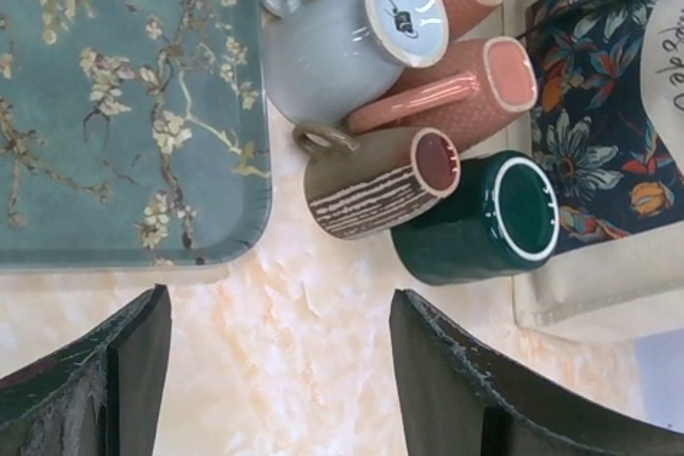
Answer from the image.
With the gripper not moving, is it right or left that the mug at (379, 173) must go in the image to align with it?
A: right B: left
B
Determine whether a 10 centimeters forward translation of the gripper moves the fingertips beyond the point level with the mug.
A: Yes B: No
B
